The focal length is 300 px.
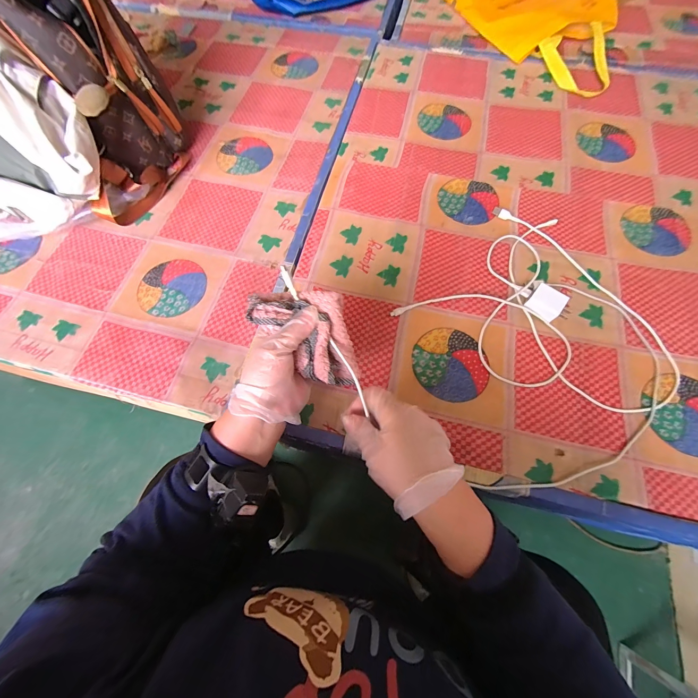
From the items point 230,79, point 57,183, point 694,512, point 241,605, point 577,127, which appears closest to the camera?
point 241,605

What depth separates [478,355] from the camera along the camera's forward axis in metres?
0.44

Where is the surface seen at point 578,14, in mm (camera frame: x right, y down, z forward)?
(497, -726, 659)

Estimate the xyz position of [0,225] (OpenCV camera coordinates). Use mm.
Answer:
(-611, -216, 532)

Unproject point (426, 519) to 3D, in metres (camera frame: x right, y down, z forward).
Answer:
(0.065, 0.144, 0.256)

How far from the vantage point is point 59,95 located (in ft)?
1.46

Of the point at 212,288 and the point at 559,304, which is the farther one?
the point at 212,288

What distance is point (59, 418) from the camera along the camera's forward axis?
88.9 centimetres

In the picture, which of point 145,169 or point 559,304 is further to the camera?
point 145,169

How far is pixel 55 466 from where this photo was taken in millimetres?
853

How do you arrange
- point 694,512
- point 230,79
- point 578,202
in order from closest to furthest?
point 694,512 → point 578,202 → point 230,79

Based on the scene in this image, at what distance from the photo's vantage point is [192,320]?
0.47 meters

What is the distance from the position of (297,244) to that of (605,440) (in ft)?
1.75

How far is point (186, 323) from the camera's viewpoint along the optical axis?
1.559 feet

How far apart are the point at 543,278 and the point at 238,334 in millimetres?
492

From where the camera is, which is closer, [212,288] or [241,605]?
[241,605]

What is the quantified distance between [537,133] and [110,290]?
2.788 ft

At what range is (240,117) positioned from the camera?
655 mm

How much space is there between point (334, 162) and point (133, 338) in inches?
18.84

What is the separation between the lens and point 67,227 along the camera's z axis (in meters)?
0.53

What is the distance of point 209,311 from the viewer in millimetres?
476

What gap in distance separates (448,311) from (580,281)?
221 millimetres

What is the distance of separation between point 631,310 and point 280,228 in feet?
1.91
